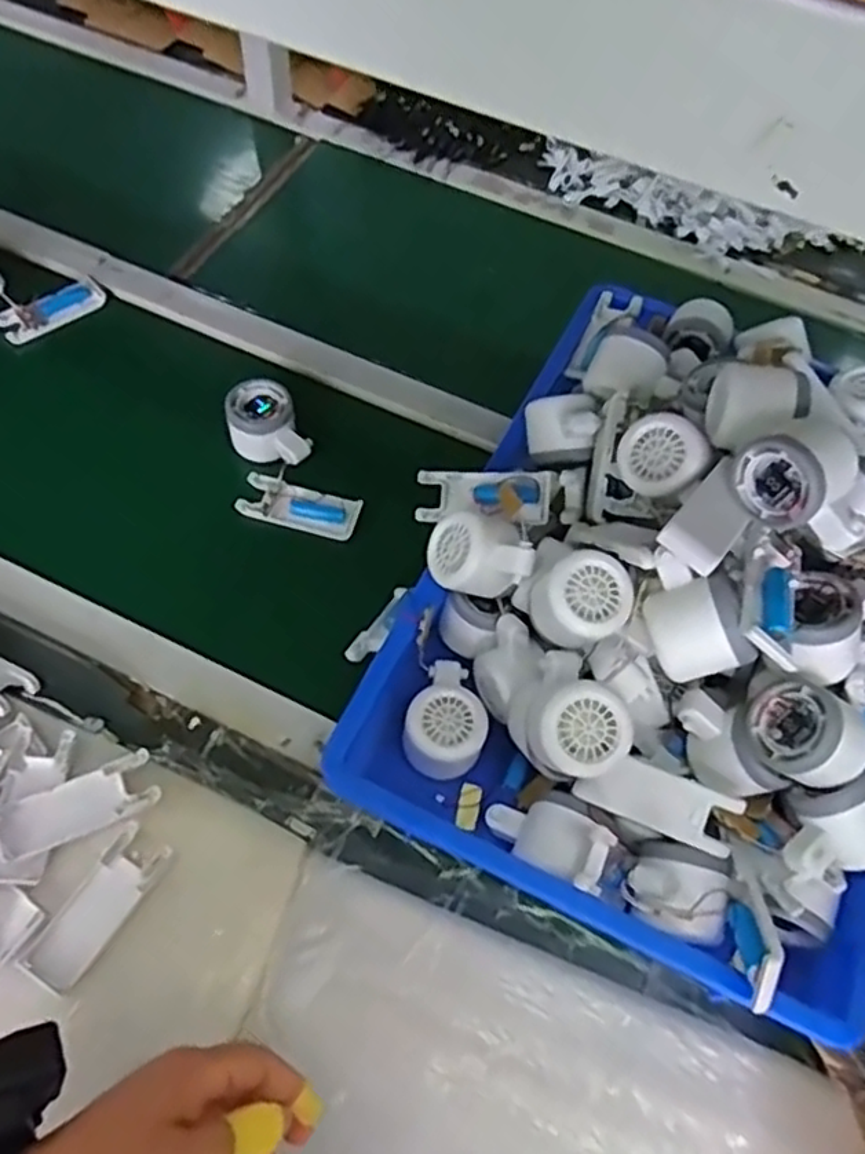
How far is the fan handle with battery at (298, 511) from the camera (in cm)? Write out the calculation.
Edge pixels: (236, 499), (352, 534)
True size ≈ 10.6 cm
Size in pixels = √((352 - 236)² + (534 - 499)²) = 121 px
Focal length ≈ 810 px
Distance = focal length · true size / size in pixels = 810 · 10.6 / 121 = 71.0 cm
